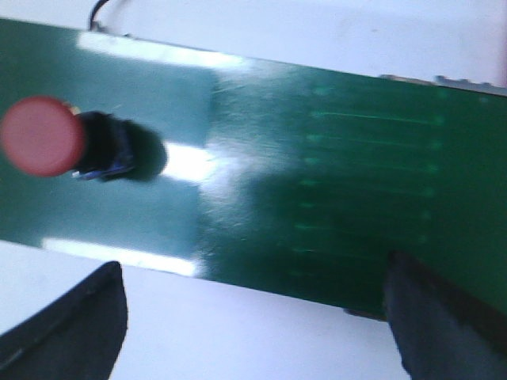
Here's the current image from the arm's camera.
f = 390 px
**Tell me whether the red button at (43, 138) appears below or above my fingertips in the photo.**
Above.

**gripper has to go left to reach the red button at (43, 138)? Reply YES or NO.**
YES.

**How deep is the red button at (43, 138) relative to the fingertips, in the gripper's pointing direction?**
77 mm.

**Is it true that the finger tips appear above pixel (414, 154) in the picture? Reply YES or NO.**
NO.

